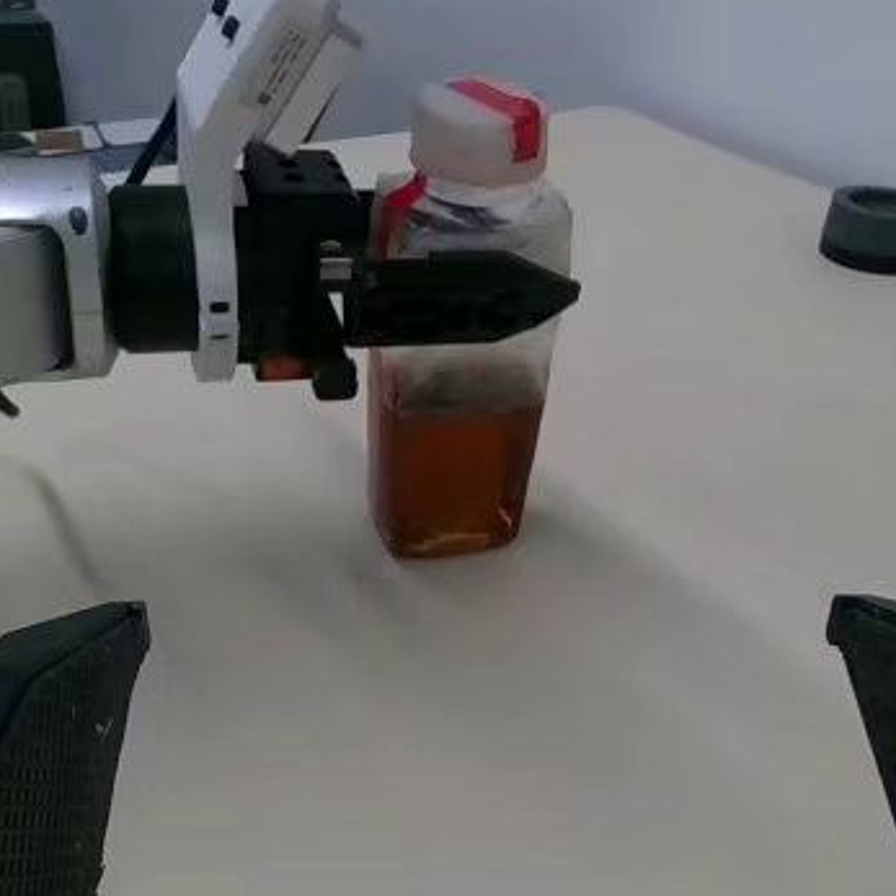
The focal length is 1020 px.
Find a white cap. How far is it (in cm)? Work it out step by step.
Position in the image: (481, 130)
Edge pixels: (414, 132), (546, 132)
Span in pixels = 546 − 414 = 132 px
True span ≈ 3.6 cm
Depth = focal length × true span ÷ span in pixels = 1020 × 3.6 ÷ 132 = 27.8 cm
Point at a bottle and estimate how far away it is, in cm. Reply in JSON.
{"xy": [458, 409], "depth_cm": 32.3}
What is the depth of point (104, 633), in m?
0.091
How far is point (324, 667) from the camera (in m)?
0.324
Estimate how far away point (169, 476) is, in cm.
41.1
